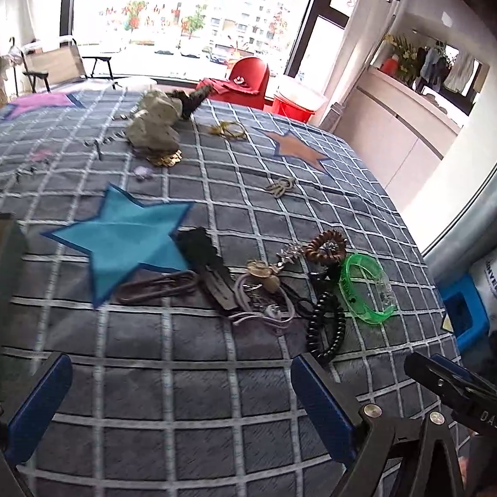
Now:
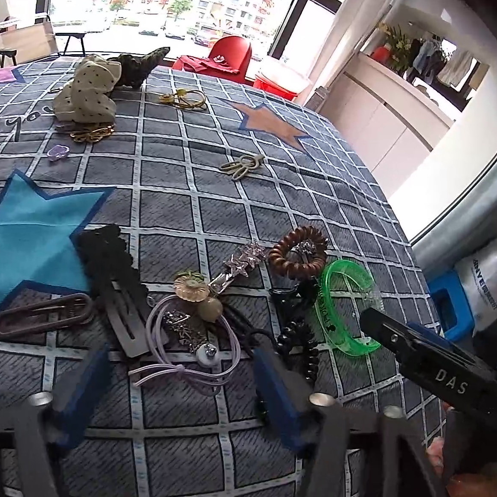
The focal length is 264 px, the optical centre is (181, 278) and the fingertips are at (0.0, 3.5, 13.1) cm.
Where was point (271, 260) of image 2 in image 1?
[307, 253]
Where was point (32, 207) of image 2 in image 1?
[133, 213]
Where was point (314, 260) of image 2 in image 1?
[337, 254]
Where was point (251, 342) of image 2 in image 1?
[299, 307]
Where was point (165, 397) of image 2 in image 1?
[248, 339]
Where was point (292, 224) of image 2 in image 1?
[319, 229]
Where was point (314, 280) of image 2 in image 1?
[337, 266]
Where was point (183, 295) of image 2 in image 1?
[255, 272]
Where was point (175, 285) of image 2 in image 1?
[247, 267]
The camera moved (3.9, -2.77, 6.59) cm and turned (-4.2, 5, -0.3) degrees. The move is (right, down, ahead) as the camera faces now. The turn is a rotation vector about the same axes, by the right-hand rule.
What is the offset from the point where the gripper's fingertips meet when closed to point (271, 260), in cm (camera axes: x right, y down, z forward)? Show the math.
In image 1: (307, 253)
Lens distortion: large, but it mostly cancels out here
Without the rotation = (307, 253) rotated by (4.2, -5, 0.3) degrees = (281, 235)
Disparity in y = 235 - 260 = -25 px
Pixels from centre = 235 - 278 = -43 px
Depth = (focal length × move down - pixels from centre × move ahead) / disparity = (264 × (-2.77) - (-43) × 6.59) / (-25) = (-731.28 - (-283.37)) / (-25) = -447.91 / (-25) = 17.9 cm
Right of the camera ≈ 6.4 cm
Down from the camera ≈ -1.3 cm
Offset = (right, down, depth) - fingertips = (6.4, -1.3, 17.9) - (0.0, 3.5, 13.1) = (6.4, -4.8, 4.8) cm
Between the fingers? no
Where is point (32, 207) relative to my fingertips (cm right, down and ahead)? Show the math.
In image 1: (133, 213)
Lens distortion: too large to triangulate
Depth ≈ 15.4 cm
Right of the camera ≈ -10.1 cm
Down from the camera ≈ -4.8 cm
Offset = (right, down, depth) - fingertips = (-10.1, -4.8, 15.4) - (0.0, 3.5, 13.1) = (-10.1, -8.3, 2.3) cm
Between the fingers? no
